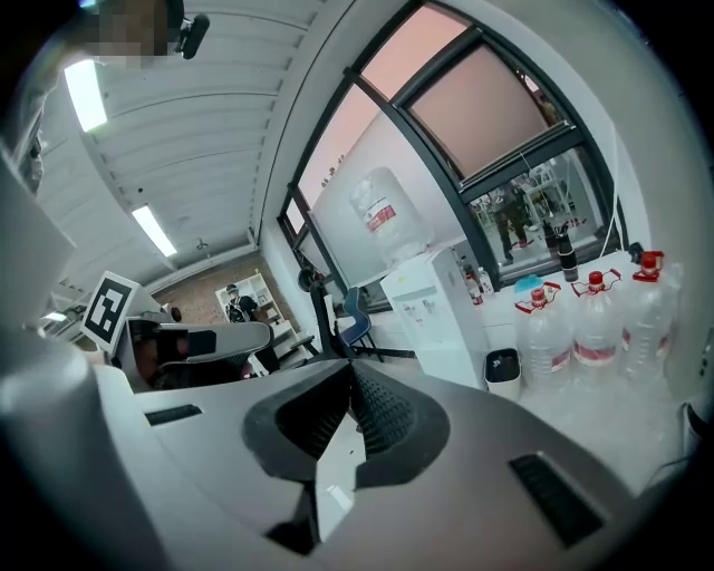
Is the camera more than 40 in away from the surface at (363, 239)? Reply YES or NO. YES
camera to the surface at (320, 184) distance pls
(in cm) That's 192 cm.
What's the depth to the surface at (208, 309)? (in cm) It's 270 cm away.
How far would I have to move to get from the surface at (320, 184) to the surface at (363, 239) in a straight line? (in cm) My estimate is 92 cm.
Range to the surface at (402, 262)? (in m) 0.80 m.
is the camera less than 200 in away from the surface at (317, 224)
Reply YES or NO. YES
